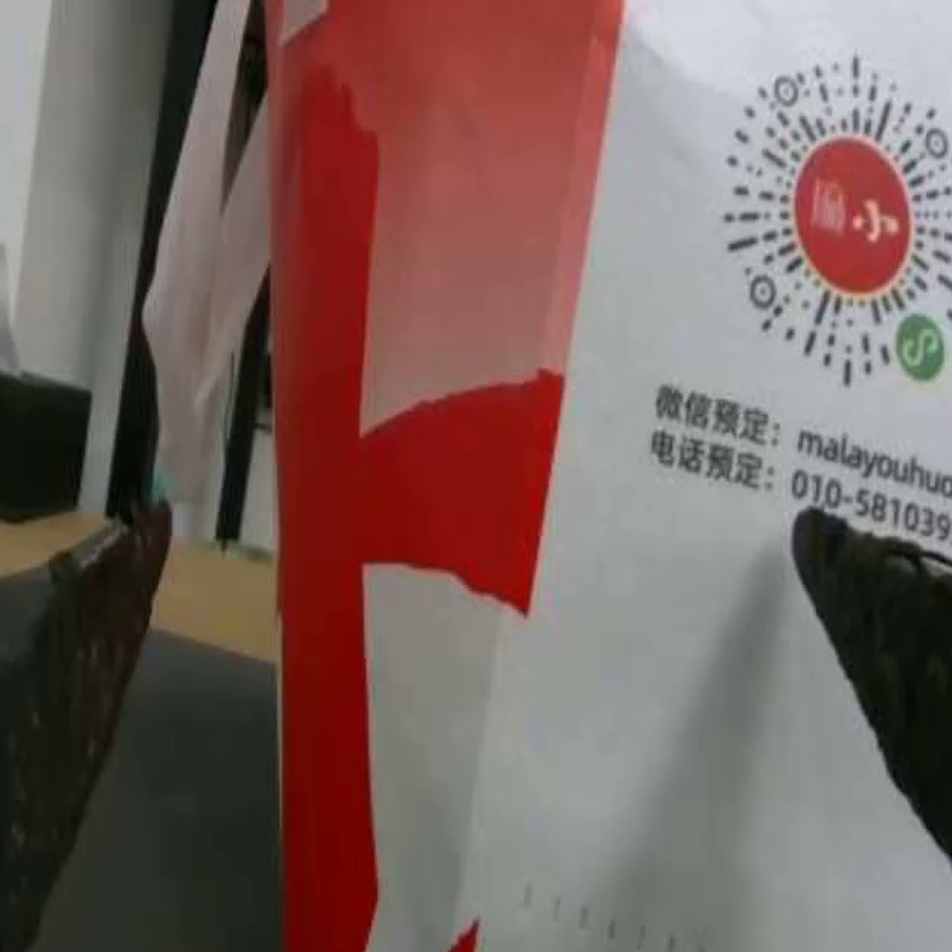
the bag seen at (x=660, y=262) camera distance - 13 cm
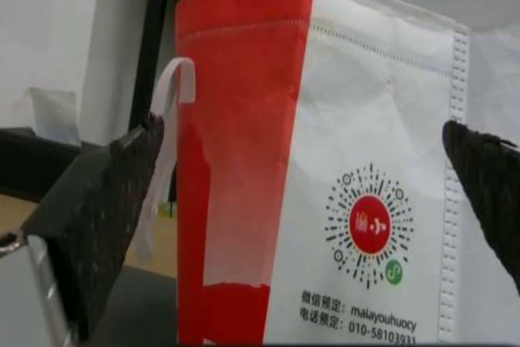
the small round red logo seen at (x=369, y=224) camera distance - 17 cm
